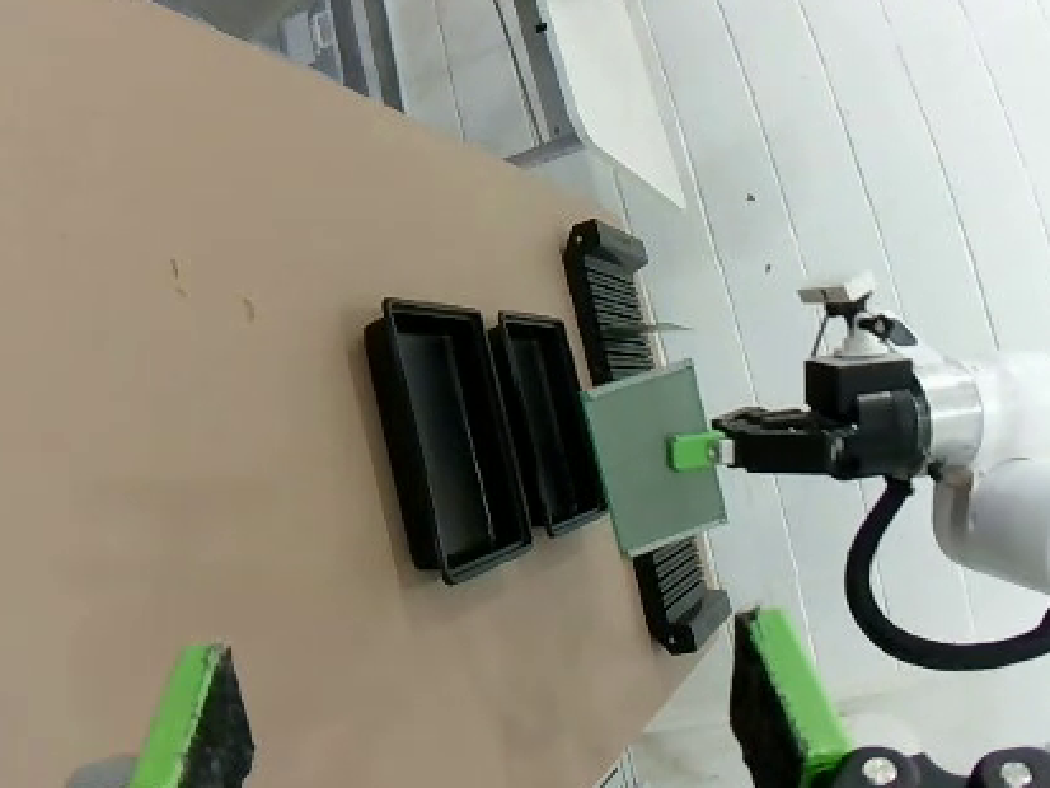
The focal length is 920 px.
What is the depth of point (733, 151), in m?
2.11
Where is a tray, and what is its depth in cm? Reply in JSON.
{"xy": [469, 415], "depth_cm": 69.6}
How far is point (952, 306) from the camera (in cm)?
186.0
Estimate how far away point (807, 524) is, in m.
2.00
